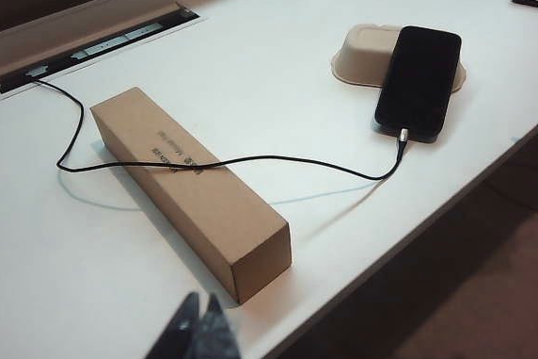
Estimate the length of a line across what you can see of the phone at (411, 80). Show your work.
Real span ≈ 8.1 cm
Opposite edges: (386, 75), (450, 90)
Apparent span = √((450 − 386)² + (90 − 75)²) = 66 px
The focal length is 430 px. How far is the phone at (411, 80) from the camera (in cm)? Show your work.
Depth = focal length × real span ÷ apparent span = 430 × 8.1 ÷ 66 = 52.8 cm
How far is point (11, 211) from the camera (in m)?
0.49
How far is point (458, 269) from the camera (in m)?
1.20
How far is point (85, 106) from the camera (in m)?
0.64
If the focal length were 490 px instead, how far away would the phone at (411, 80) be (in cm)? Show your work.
Depth = focal length × real span ÷ apparent span = 490 × 8.1 ÷ 66 = 60.1 cm
